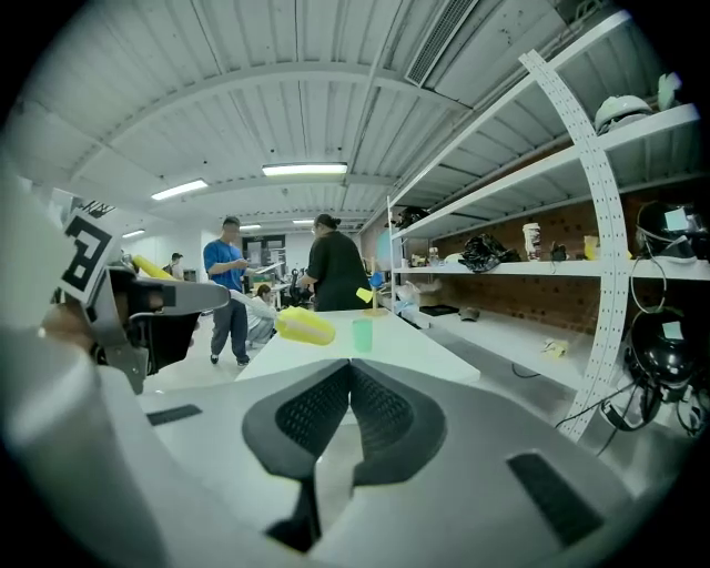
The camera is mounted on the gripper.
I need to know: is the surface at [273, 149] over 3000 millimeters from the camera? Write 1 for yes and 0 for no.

0

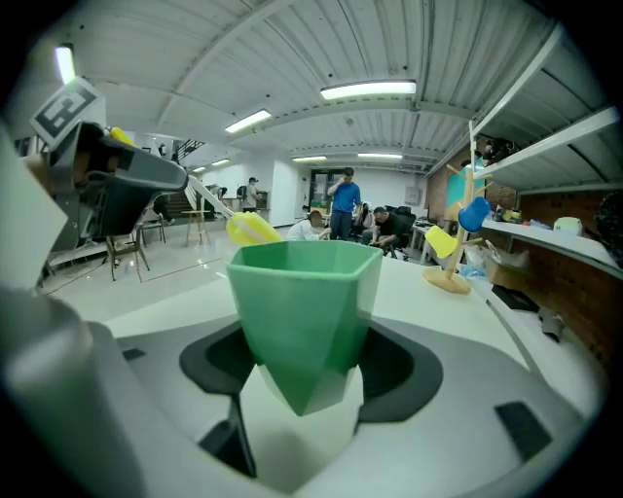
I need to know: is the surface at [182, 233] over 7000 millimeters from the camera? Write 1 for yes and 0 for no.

0

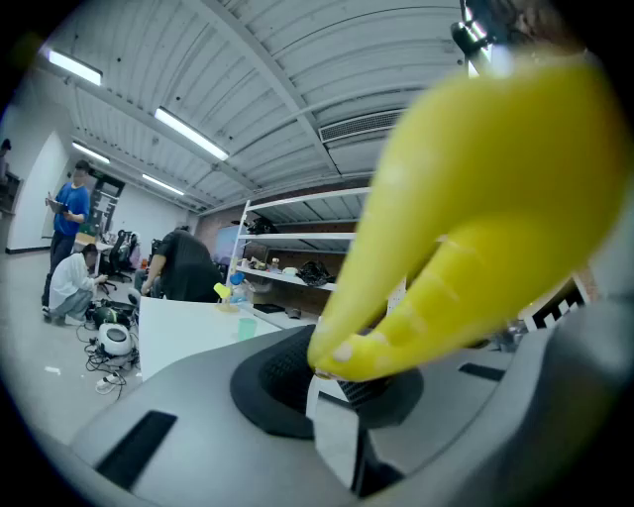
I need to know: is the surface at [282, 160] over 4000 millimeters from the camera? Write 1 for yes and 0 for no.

0

